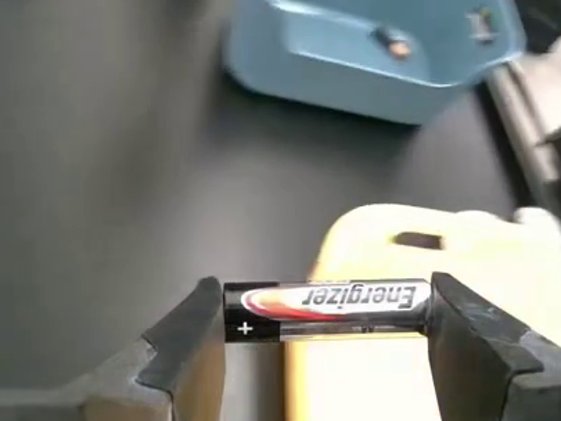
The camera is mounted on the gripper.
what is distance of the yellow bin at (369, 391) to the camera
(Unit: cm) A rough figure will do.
Estimated at 34 centimetres.
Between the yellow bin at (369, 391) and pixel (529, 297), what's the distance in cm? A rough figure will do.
Straight line: 15 centimetres.
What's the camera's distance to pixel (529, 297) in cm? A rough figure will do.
36 centimetres.
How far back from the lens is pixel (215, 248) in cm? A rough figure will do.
The camera is 41 centimetres from pixel (215, 248).
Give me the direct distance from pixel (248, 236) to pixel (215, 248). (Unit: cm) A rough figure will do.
Roughly 4 centimetres.
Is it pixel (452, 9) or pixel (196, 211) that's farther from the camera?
Pixel (452, 9) is deeper.
